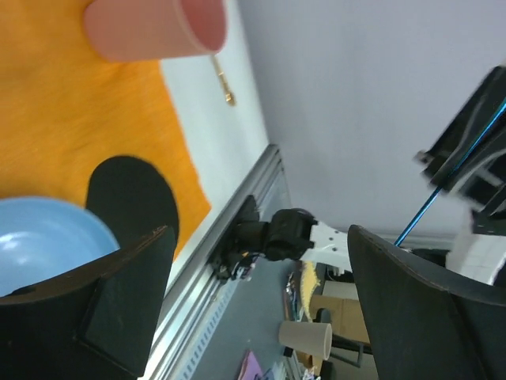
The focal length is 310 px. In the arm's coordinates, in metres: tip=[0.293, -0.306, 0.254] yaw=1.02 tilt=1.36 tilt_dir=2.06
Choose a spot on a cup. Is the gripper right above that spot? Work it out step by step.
Cup: at (151, 27)
Where the gripper would land: (3, 230)
Error right in the picture ~ 0.053 m
Error up in the picture ~ 0.181 m
Picture right, in the arm's axes = (cos(yaw), sin(yaw)) = (cos(1.02), sin(1.02)) = (0.523, 0.852)
Picture up, in the arm's axes = (-sin(yaw), cos(yaw)) = (-0.852, 0.523)
Move = error right * picture right + error up * picture up = 0.053 * (0.523, 0.852) + 0.181 * (-0.852, 0.523) = (-0.126, 0.140) m
Goal = tip + move = (0.293, -0.306) + (-0.126, 0.140) = (0.167, -0.166) m
Distance to move = sqrt((-0.126)**2 + 0.140**2) = 0.188 m
Lined up (within 0.02 m)? 0.188 >= 0.02, so no
